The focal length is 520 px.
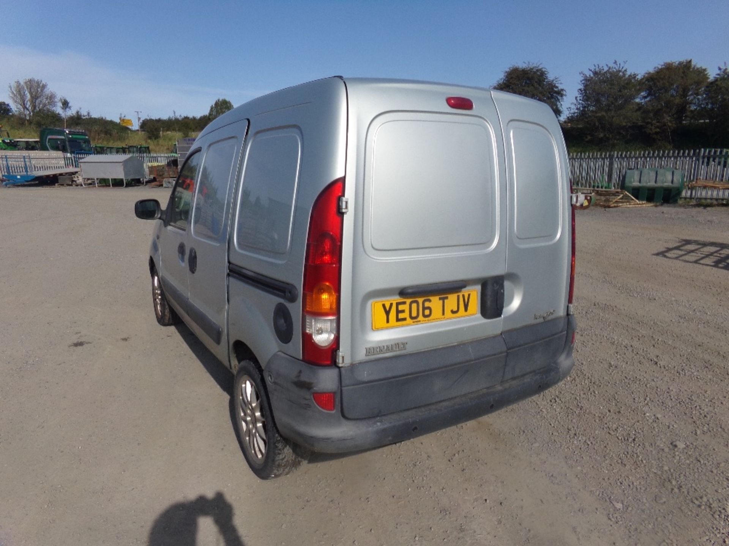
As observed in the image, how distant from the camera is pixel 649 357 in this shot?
4.45 m

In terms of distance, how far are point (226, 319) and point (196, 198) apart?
1.13m

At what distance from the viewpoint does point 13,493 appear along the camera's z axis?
2.87 metres

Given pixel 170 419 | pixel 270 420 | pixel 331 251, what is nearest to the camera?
pixel 331 251

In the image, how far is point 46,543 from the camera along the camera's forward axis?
2.52 meters

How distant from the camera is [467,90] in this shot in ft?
8.80

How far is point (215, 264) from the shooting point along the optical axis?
10.8 ft

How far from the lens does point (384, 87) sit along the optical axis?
95.0 inches

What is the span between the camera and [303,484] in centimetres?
297

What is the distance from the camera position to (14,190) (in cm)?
2378

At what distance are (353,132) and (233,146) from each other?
1208 millimetres

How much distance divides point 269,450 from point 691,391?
121 inches

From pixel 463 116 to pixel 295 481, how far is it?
2.20 m

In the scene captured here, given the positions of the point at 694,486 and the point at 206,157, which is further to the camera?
the point at 206,157

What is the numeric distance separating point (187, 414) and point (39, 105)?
248ft

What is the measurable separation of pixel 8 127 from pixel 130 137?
1282 cm

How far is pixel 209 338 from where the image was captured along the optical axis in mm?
3543

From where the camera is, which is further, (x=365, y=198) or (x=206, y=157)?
(x=206, y=157)

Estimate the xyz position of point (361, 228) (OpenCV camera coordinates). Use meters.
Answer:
(-0.01, -0.20, 2.33)

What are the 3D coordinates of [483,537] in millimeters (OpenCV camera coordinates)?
(571, 1272, 2502)

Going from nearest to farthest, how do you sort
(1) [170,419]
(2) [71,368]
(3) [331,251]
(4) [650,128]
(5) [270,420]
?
(3) [331,251]
(5) [270,420]
(1) [170,419]
(2) [71,368]
(4) [650,128]

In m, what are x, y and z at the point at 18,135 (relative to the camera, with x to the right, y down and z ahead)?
(-34.50, -13.71, 51.94)

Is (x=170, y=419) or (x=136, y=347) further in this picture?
(x=136, y=347)
